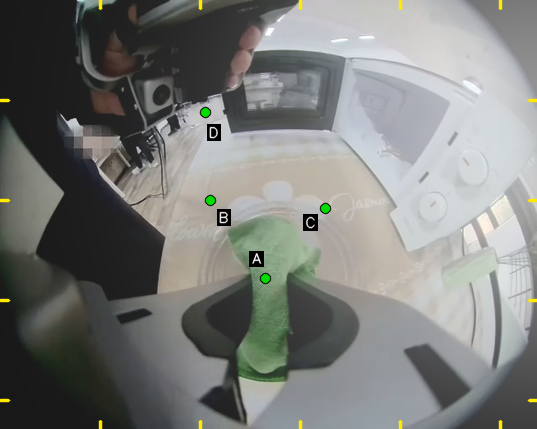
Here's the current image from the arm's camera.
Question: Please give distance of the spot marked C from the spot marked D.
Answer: approximately 475.8 cm

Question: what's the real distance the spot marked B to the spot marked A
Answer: approximately 20.5 cm

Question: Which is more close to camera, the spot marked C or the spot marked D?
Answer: the spot marked C

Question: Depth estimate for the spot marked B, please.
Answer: approximately 24.2 cm

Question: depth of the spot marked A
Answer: approximately 9.1 cm

